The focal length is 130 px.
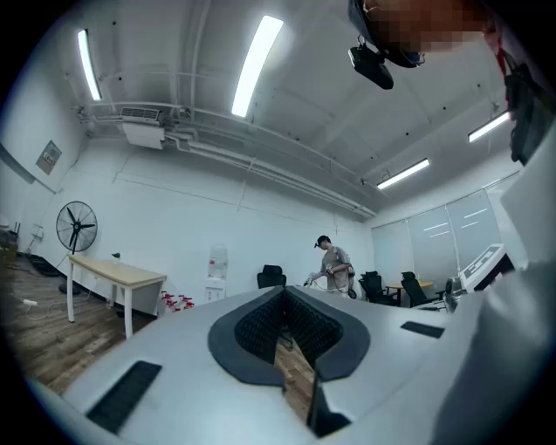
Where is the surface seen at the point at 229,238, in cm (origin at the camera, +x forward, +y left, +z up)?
(209.4, 79.1, -26.7)

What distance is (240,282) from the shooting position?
1.957 meters

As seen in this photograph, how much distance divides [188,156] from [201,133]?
0.518m

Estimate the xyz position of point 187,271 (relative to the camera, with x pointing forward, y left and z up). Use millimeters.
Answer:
(1666, 1341, -727)

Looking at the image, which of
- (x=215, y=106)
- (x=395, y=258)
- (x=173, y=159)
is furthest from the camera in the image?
(x=395, y=258)

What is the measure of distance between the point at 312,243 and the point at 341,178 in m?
1.730

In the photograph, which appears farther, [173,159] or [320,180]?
[320,180]

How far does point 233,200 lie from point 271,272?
1447mm

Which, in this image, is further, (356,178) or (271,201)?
(356,178)

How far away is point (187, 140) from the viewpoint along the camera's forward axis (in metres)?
1.741

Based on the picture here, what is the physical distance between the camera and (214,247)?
176.0cm

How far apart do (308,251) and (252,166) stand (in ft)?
6.517

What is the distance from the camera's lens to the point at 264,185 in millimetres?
2683

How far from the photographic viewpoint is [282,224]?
2.595 m

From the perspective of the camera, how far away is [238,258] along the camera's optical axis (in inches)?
81.12

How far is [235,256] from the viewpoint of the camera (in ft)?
6.720

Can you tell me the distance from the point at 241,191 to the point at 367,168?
3245mm

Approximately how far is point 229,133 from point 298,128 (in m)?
1.362

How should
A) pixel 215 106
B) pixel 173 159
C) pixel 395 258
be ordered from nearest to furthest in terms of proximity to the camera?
pixel 215 106 < pixel 173 159 < pixel 395 258

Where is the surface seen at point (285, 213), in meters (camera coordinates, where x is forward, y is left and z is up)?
(2.712, -0.163, 0.191)

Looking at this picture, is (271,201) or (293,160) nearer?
(271,201)

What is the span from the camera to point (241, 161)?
6.883 ft

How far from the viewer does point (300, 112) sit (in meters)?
1.996
